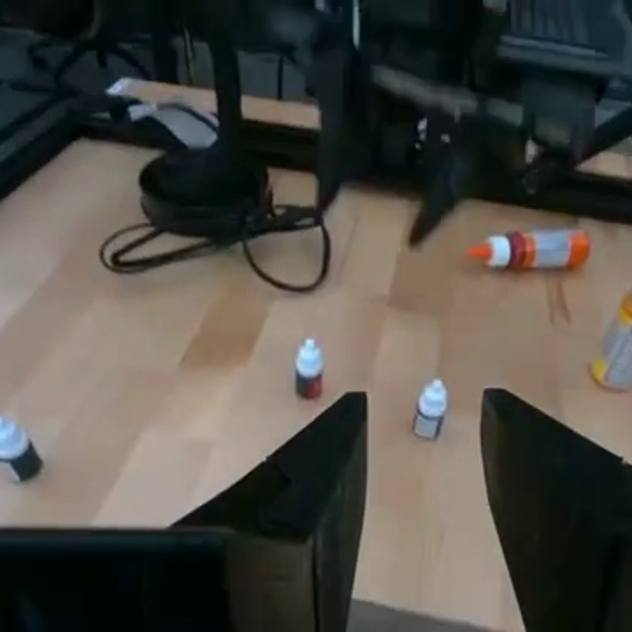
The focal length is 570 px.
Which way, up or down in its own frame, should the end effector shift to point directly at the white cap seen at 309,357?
You'd move down.
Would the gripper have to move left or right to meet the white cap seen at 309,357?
Should be left.
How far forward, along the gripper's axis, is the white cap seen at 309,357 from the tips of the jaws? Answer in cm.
Looks like 25.6cm.
